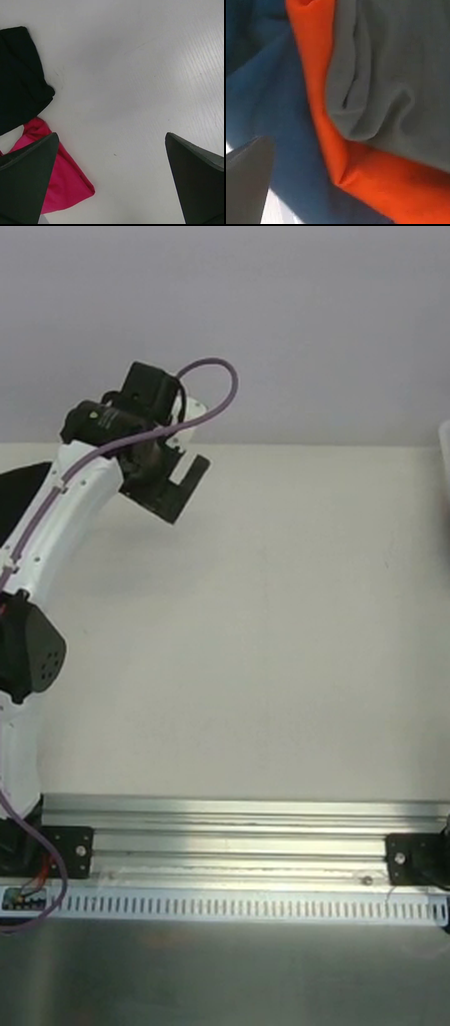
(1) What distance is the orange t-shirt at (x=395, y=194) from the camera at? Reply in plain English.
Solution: Somewhere near 19.7 cm.
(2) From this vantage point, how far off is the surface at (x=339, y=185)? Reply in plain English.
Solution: 20.0 cm, roughly.
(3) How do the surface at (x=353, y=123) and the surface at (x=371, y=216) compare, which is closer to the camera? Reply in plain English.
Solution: The surface at (x=353, y=123).
